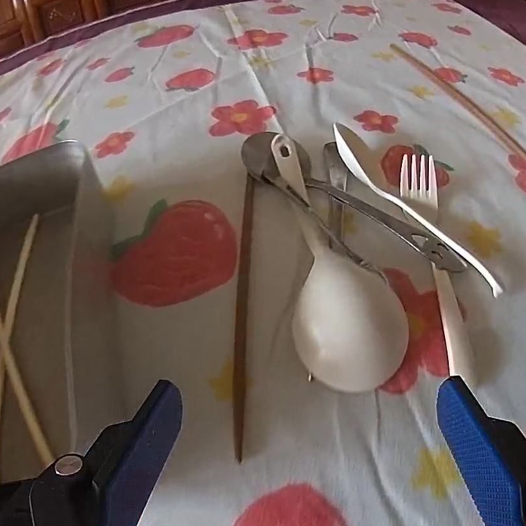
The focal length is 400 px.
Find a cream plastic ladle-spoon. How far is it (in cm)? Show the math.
Position in the image: (348, 319)
Endpoints: (297, 300), (400, 302)
Apparent size = √((400 - 297)² + (302 - 300)²) = 103 px
Real size ≈ 4.8 cm
Distance = focal length × real size / apparent size = 400 × 4.8 / 103 = 18.6 cm
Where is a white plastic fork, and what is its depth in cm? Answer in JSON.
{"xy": [420, 191], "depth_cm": 23.8}
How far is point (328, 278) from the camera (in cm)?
18.1
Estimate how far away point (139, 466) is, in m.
0.079
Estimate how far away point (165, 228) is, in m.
0.232
